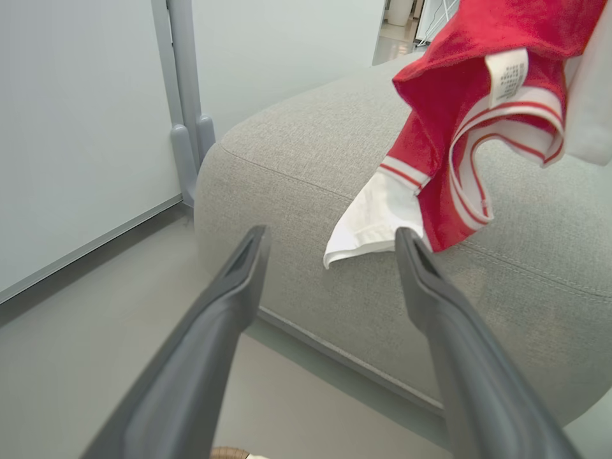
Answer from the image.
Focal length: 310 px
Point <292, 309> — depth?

It's 42.1 cm away.

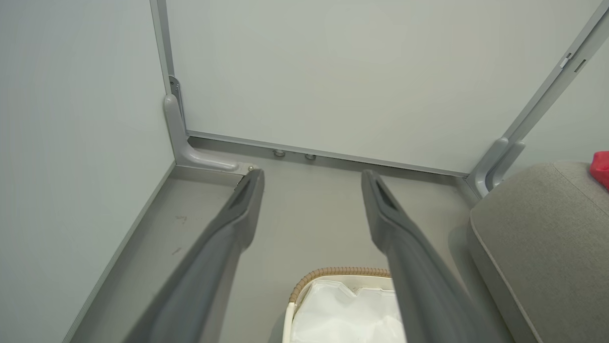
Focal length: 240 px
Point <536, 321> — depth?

It's 41.5 cm away.

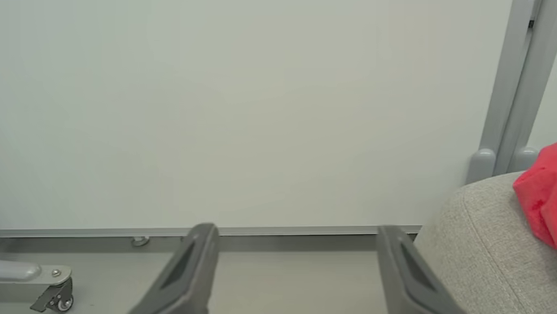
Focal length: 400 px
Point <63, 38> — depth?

It's 62.3 cm away.

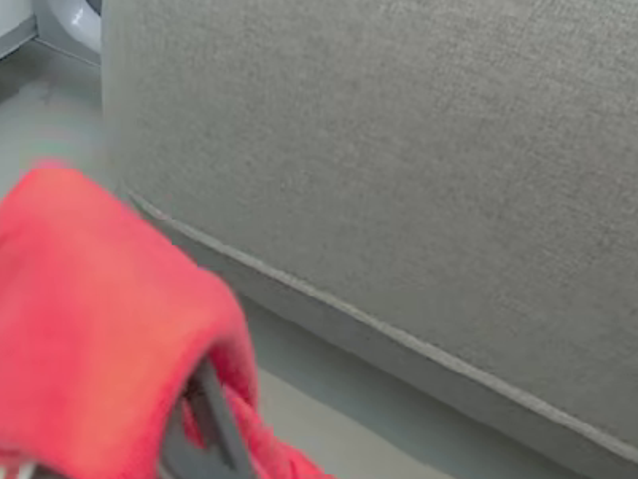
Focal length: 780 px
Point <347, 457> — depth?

It's 51.7 cm away.

